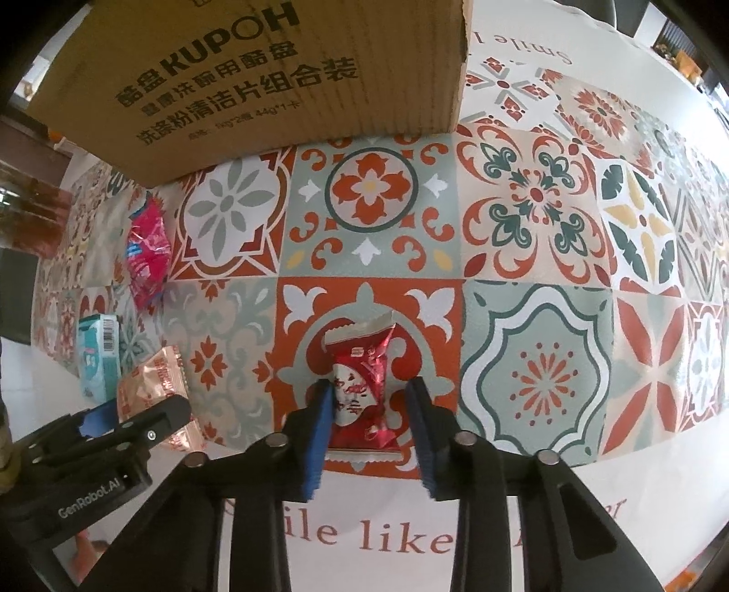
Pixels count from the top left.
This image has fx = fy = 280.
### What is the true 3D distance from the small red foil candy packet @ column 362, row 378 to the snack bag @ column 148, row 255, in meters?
0.158

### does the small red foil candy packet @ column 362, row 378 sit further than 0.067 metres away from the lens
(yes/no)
yes

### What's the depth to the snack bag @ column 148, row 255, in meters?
0.140

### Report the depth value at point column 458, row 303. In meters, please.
0.128

